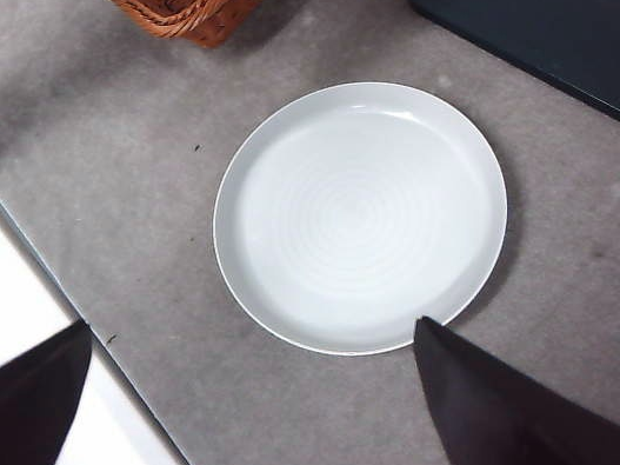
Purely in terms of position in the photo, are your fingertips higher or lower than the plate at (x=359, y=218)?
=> Lower
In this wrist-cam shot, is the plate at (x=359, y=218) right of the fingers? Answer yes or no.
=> Yes
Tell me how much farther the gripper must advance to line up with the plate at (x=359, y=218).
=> 0.218 meters
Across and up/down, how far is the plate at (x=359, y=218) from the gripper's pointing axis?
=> 0.070 meters to the right and 0.061 meters down
